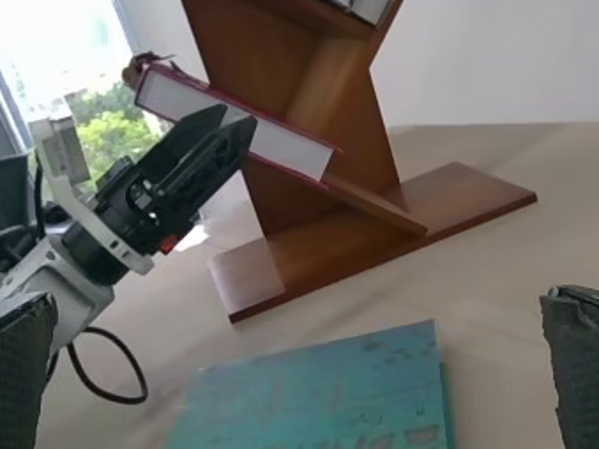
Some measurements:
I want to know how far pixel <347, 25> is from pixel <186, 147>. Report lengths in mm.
Roughly 178 mm.
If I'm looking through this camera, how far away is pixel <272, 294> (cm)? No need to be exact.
The depth is 57 cm.
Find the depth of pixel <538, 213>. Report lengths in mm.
Its depth is about 563 mm.
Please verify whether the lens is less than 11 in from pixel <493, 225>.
No
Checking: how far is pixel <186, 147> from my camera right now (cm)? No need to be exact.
Estimated at 44 cm.
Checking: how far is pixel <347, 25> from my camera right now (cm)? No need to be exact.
54 cm from the camera.
